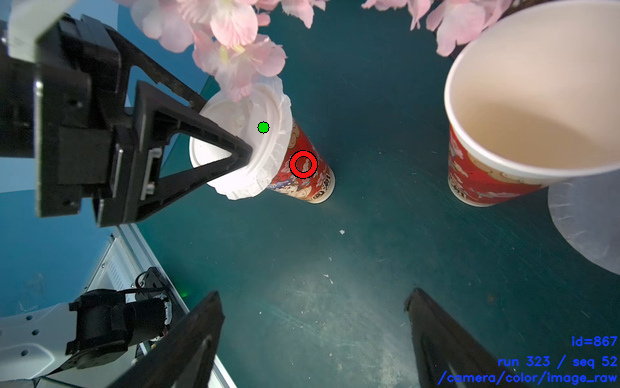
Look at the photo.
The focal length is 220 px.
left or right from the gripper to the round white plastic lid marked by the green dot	left
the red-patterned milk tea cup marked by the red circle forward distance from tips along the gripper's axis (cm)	15.2
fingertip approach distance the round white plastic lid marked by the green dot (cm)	10.6
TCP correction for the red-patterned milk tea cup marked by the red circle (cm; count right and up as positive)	(-0.8, 0.6)
